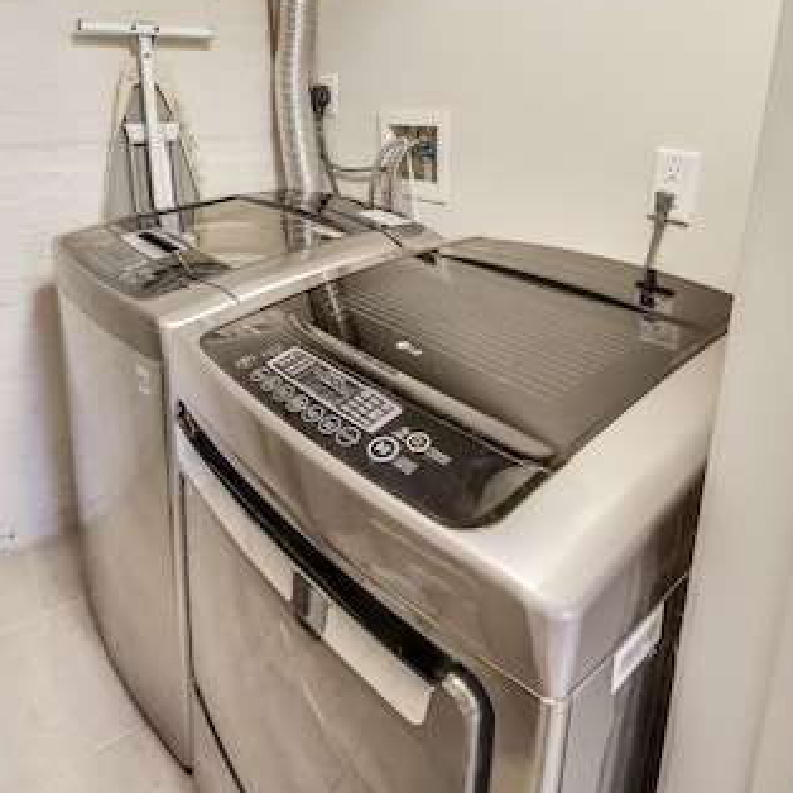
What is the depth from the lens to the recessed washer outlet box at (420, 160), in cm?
162.2
